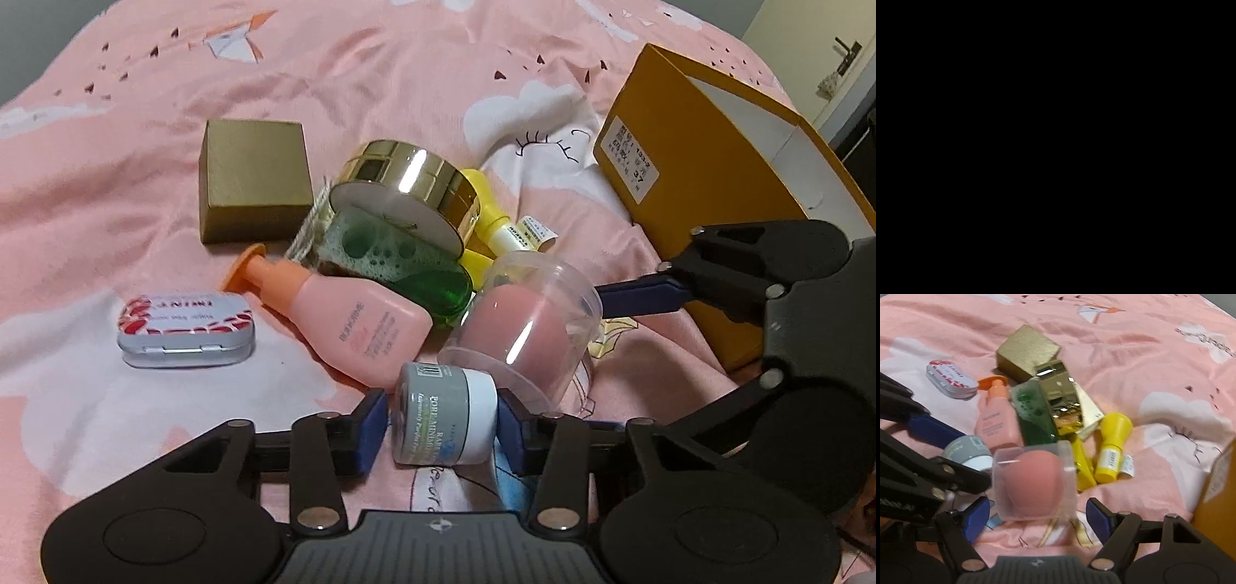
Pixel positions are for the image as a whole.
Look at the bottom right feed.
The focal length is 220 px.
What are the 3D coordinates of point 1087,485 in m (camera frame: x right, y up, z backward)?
(0.028, -0.044, -0.203)

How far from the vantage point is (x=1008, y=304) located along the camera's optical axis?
0.33 metres

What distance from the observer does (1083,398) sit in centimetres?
26.2

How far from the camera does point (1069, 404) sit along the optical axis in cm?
18.6

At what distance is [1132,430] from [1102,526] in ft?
0.54

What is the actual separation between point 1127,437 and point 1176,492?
3.34 inches

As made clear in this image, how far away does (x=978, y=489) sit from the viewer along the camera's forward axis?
0.472 ft

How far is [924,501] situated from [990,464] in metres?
0.08

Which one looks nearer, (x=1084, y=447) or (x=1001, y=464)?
(x=1001, y=464)

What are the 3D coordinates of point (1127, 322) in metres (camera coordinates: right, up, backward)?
(0.149, 0.242, -0.398)

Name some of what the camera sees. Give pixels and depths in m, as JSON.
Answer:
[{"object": "pink sponge", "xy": [1036, 483], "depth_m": 0.123}]

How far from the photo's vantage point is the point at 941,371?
0.20 metres

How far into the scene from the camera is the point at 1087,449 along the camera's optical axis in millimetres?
244

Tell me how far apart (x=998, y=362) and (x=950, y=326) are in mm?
101

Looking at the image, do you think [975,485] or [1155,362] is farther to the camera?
[1155,362]

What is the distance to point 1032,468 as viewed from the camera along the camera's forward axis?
12.4 cm

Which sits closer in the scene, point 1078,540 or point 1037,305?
point 1078,540

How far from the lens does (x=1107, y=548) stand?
0.221 feet
